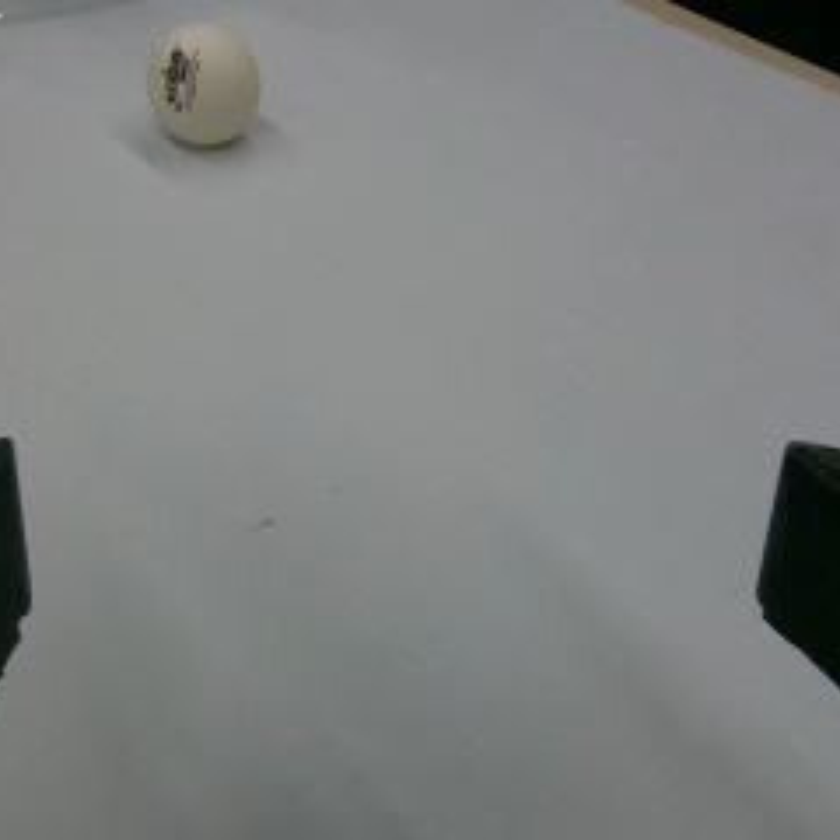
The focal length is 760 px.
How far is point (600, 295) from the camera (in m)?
0.25
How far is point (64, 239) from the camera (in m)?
0.23
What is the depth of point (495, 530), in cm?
18.1
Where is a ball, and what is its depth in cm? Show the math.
Position in the image: (204, 85)
Edge pixels: (148, 85), (260, 85)
Span in the image = 260 - 148 = 112 px
Actual span ~ 3.8 cm
Depth = focal length * actual span / span in the image = 760 * 3.8 / 112 = 25.8 cm
